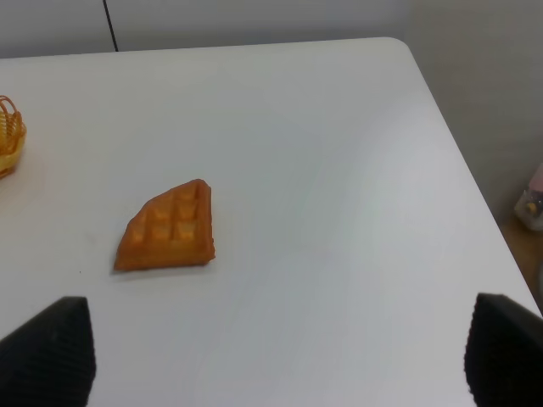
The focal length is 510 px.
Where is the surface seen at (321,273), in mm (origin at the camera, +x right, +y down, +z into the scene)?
(46, 58, 444)

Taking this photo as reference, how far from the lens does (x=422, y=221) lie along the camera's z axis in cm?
47.5

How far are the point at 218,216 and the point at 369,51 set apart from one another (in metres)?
0.321

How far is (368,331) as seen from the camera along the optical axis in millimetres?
406

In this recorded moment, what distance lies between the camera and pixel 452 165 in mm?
519

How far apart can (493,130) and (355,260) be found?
576 mm

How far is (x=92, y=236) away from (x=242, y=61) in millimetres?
308

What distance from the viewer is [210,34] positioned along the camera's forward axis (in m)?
0.705

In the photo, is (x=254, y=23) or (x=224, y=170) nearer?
(x=224, y=170)

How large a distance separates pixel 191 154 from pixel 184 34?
0.238m

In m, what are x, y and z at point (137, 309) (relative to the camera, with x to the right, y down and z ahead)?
(-0.111, 0.086, 0.433)

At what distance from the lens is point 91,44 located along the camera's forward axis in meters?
0.705

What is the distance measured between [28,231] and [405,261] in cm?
34.9

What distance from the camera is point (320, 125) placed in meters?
0.569

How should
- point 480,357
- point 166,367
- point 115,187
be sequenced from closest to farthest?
1. point 480,357
2. point 166,367
3. point 115,187

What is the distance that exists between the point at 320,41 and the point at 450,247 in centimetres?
35.8

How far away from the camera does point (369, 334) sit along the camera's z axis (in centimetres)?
40.5

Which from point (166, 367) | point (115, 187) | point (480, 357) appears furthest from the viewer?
point (115, 187)

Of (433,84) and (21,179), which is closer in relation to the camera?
(21,179)

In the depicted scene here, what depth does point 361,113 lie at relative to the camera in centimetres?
57.9

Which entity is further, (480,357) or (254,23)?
(254,23)

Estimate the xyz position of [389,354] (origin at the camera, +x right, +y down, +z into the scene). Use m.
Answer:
(0.091, 0.113, 0.393)

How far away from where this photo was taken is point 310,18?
2.286 ft
